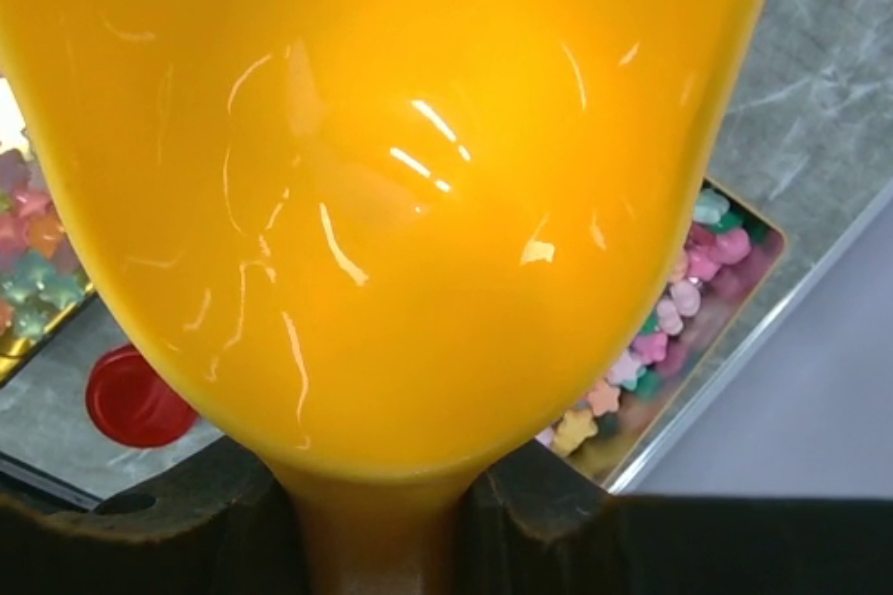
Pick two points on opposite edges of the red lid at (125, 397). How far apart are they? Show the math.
Actual size ~ 6.1 cm
Edge pixels: (95, 365), (168, 443)
Size in the image = sqrt((168 - 95)**2 + (443 - 365)**2) = 107 px
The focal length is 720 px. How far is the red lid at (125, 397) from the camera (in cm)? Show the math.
Distance = focal length * actual size / size in the image = 720 * 6.1 / 107 = 41.0 cm
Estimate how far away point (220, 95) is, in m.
0.064
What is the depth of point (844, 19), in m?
0.395
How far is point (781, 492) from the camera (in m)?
0.434
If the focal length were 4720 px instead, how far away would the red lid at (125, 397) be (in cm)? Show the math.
Distance = focal length * actual size / size in the image = 4720 * 6.1 / 107 = 269.1 cm
